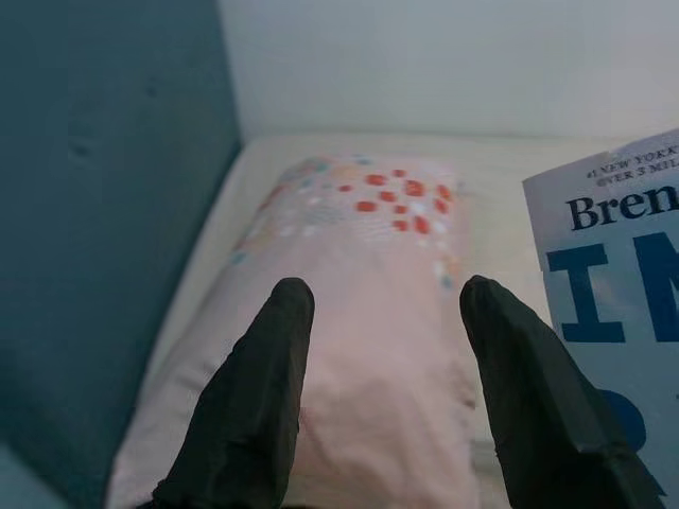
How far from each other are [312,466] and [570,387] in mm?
391

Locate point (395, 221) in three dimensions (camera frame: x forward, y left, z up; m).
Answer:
(0.586, -0.070, 0.045)

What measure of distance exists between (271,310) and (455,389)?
0.394 meters

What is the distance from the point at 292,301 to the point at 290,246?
1.547 feet

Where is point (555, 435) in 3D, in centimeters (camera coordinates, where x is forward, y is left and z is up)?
(6.4, -3.2, -2.7)

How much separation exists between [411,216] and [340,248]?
0.127 metres

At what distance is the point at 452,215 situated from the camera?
0.656 metres

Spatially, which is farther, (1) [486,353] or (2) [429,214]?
(2) [429,214]

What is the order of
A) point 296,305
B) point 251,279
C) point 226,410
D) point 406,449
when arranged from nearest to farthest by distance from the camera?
1. point 226,410
2. point 296,305
3. point 406,449
4. point 251,279

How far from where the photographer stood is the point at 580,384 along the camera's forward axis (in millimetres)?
68

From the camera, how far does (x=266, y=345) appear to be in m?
0.077

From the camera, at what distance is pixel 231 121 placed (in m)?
1.056

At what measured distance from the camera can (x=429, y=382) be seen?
416 mm

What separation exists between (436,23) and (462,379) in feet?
2.848

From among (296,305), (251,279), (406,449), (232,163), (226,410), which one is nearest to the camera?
(226,410)

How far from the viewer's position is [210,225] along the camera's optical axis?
0.865m

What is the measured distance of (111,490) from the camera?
1.367ft

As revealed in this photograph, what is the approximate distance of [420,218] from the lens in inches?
23.78

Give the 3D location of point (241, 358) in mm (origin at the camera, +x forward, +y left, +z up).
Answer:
(74, 18, -18)

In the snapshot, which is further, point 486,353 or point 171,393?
point 171,393

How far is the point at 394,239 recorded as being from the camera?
0.557m

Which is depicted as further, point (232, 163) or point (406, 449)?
point (232, 163)

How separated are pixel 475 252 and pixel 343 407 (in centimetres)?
45.5
